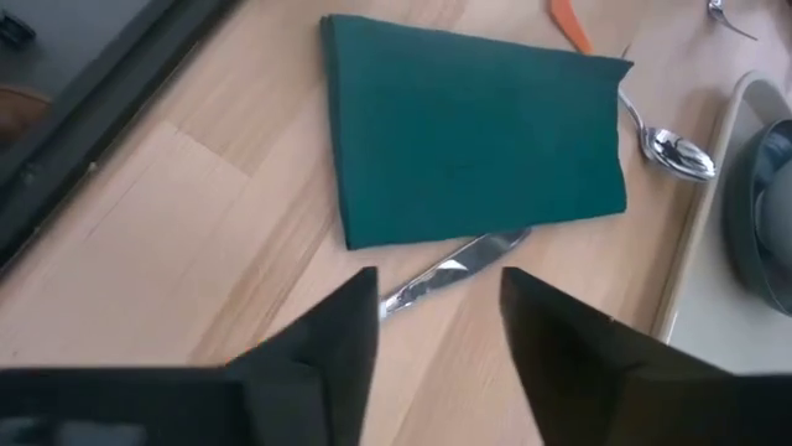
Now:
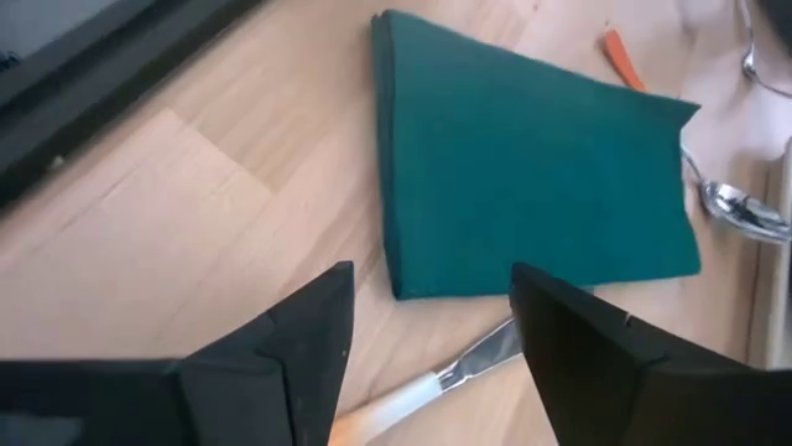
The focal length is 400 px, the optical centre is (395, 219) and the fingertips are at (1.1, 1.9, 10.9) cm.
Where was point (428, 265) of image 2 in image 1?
[376, 224]
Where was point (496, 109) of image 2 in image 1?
[435, 87]
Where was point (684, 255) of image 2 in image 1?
[613, 197]
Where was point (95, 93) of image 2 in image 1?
[111, 115]
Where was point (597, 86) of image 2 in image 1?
[536, 50]
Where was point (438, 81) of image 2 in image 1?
[380, 72]
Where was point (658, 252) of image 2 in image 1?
[587, 196]
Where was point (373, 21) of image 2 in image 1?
[321, 24]
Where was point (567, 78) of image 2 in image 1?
[506, 47]
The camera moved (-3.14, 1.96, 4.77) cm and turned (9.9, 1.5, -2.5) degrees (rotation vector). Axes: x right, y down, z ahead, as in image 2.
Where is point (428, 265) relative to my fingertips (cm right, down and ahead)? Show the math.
In image 1: (376, 224)
Lens distortion: small
Without the rotation = (376, 224) rotated by (-9.9, -1.5, 2.5) degrees = (363, 293)
Disparity in x = 363 - 428 = -65 px
Pixels from centre = 363 - 395 = -32 px
Depth = (focal length · move right - pixels from centre · move ahead) / disparity = (400 · (-3.14) - (-32) · 4.77) / (-65) = (-1256 - (-152.64)) / (-65) = -1103.36 / (-65) = 17.0 cm
Right of the camera = (x - centre x) · depth / focal length = (428 - 395) · 17.0 / 400 = 1.4 cm
Down from the camera = (y - centre y) · depth / focal length = (265 - 219) · 17.0 / 400 = 2.0 cm
From the fingertips = (right, down, depth) - fingertips = (1.4, 2.0, 17.0) - (1.1, 1.9, 10.9) = (0.3, 0.1, 6.1) cm
Is that point where the fingertips would close? no
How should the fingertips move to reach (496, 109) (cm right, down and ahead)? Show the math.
In image 1: (435, 87)
Lens distortion: small
Without the rotation = (435, 87) rotated by (-9.9, -1.5, 2.5) degrees = (427, 162)
Disparity in x = 427 - 496 = -69 px
Pixels from centre = 427 - 395 = 32 px
Depth = (focal length · move right - pixels from centre · move ahead) / disparity = (400 · (-3.14) - 32 · 4.77) / (-69) = (-1256 - 152.64) / (-69) = -1408.64 / (-69) = 20.4 cm
Right of the camera = (x - centre x) · depth / focal length = (496 - 395) · 20.4 / 400 = 5.2 cm
Down from the camera = (y - centre y) · depth / focal length = (109 - 219) · 20.4 / 400 = -5.6 cm
From the fingertips = (right, down, depth) - fingertips = (5.2, -5.6, 20.4) - (1.1, 1.9, 10.9) = (4.1, -7.5, 9.5) cm
Is that point where the fingertips would close? no
